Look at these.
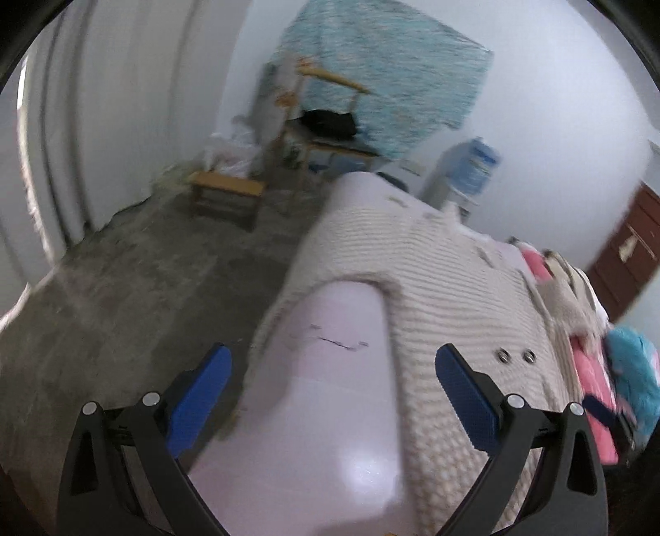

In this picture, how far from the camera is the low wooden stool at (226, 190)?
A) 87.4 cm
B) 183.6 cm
A
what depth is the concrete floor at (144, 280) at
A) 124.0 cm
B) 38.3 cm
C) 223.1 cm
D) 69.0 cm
D
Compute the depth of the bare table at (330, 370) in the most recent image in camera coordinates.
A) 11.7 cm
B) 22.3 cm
B
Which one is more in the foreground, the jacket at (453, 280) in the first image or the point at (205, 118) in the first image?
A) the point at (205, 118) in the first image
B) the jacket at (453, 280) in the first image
B
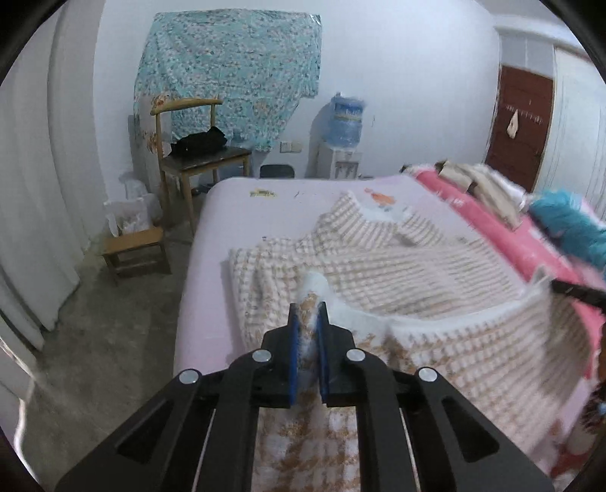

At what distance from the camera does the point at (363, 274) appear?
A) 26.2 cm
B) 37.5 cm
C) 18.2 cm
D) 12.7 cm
A
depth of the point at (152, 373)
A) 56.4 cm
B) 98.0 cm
A
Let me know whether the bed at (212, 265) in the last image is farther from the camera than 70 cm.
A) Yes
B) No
B
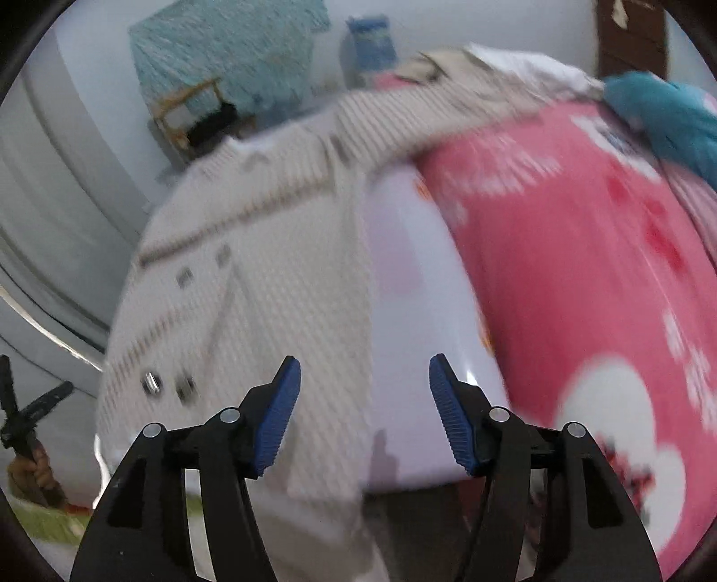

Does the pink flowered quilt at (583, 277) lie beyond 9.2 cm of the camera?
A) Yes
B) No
A
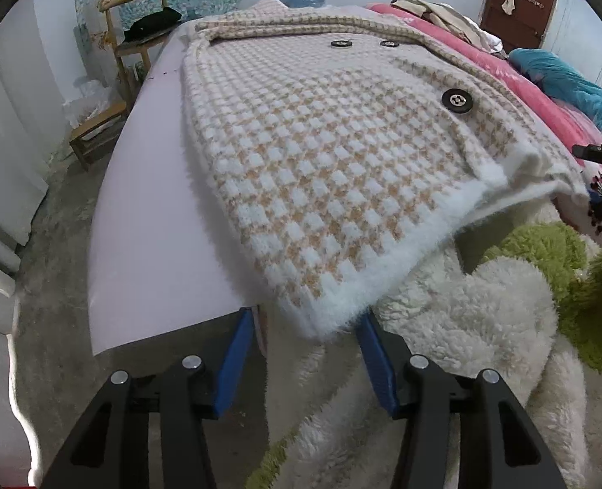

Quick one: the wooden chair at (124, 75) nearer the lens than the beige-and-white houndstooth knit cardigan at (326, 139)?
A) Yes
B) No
B
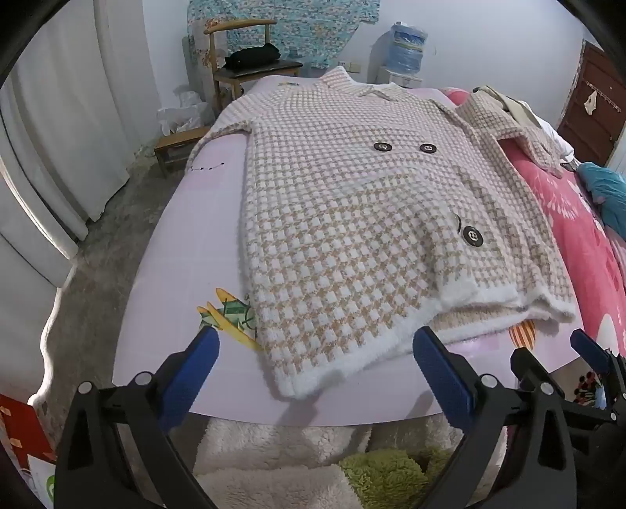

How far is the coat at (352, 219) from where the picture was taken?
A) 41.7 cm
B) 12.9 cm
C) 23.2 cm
C
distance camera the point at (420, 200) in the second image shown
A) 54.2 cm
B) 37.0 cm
A
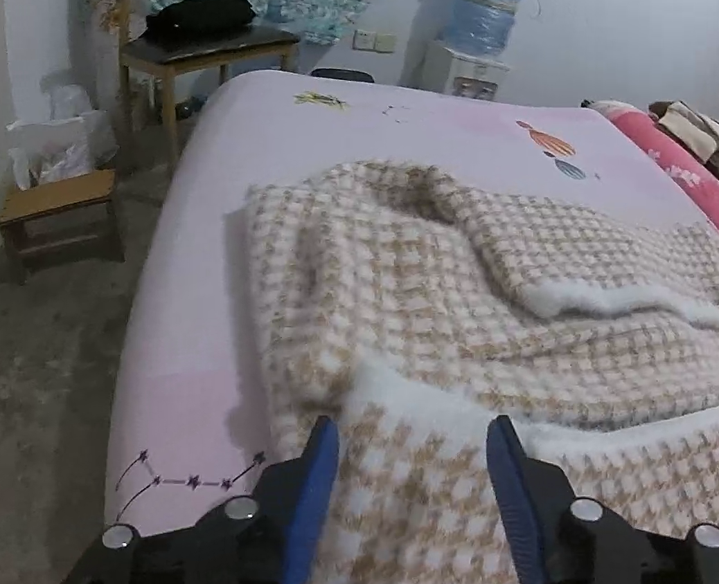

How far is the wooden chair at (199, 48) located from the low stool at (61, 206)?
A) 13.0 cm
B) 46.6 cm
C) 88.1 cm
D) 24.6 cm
B
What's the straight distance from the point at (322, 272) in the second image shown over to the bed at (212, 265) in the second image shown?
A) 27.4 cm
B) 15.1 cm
B
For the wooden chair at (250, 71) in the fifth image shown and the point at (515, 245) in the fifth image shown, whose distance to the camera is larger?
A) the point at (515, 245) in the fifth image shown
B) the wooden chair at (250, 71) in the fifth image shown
B
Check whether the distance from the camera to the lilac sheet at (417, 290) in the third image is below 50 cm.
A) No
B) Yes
B
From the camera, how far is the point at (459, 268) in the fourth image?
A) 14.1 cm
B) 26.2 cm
A
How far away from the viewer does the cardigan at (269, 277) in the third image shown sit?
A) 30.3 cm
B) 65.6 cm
A
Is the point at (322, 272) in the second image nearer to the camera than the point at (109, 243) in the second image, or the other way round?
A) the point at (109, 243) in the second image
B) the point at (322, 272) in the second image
B
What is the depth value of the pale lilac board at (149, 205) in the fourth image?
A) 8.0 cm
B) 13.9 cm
B
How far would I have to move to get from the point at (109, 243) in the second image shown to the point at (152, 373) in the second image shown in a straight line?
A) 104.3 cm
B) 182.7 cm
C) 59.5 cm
C
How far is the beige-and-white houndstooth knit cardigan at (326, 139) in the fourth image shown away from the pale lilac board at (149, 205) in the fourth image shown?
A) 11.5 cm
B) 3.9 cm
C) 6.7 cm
A
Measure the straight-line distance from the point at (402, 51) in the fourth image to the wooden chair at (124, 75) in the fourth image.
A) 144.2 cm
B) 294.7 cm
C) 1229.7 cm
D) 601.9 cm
A
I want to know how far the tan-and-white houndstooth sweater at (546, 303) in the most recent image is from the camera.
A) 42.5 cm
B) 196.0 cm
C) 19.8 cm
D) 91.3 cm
C
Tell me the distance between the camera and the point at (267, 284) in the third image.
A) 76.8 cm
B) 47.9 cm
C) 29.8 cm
C
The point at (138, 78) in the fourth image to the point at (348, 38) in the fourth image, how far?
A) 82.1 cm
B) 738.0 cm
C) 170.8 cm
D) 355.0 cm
C
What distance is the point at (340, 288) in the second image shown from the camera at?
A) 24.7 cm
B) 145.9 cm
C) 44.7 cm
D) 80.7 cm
A
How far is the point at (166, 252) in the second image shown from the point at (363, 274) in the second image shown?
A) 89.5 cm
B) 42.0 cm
A
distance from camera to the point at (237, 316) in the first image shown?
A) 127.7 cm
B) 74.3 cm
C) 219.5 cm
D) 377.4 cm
B
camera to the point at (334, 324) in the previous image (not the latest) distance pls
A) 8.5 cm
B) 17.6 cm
B
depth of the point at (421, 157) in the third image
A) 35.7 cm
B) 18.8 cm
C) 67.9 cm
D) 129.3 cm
A
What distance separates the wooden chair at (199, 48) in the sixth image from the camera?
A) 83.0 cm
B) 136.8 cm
A
